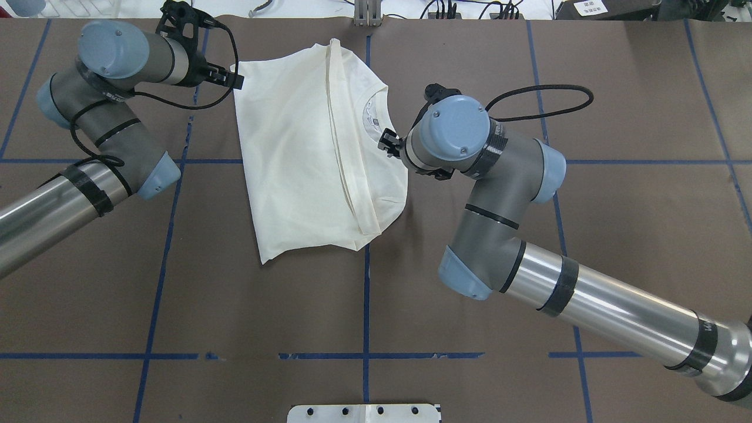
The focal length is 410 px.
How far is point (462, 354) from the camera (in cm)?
76.0
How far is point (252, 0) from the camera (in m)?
1.205
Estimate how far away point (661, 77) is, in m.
0.981
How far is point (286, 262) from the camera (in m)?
0.819
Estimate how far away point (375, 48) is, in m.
1.014
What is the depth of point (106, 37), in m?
0.542
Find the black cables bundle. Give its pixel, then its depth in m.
(509, 9), 1.127 m
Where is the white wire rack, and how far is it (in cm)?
(53, 9), 115.7 cm
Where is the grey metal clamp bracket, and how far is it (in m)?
(366, 13), 0.990 m
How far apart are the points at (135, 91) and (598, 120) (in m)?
0.930
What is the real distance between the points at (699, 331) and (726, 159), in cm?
64.0
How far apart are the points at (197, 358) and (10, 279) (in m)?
0.402
